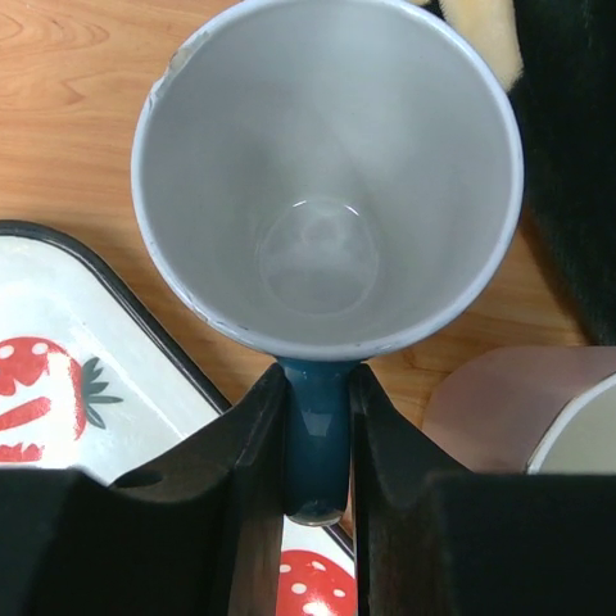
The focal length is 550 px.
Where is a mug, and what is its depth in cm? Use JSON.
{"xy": [326, 146], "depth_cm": 14.8}
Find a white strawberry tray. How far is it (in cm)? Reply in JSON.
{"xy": [1, 334], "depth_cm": 20.3}
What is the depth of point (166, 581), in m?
0.049
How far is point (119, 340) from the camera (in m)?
0.207
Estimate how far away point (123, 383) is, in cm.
20.9
